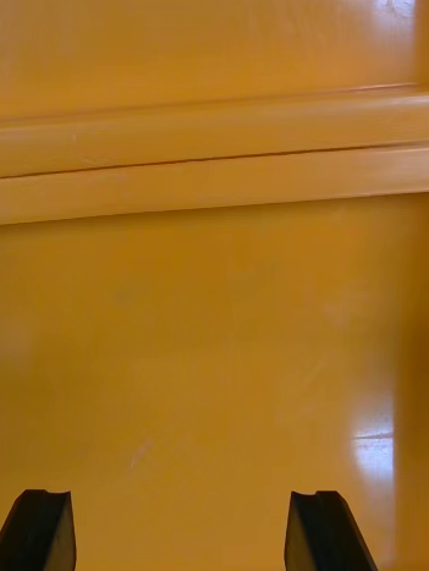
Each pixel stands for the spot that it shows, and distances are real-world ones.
Based on this photo, what's the distance between point 204,9 and point 363,437? Answer: 225 mm
Based on this photo, what's the distance between point 127,301 and point 394,66? Answer: 159 mm
Based on this photo, what's the distance between point 144,120 and point 155,440? Answer: 176 mm
Quick one: how much further out is point 363,437 than point 144,120? Answer: 118 mm
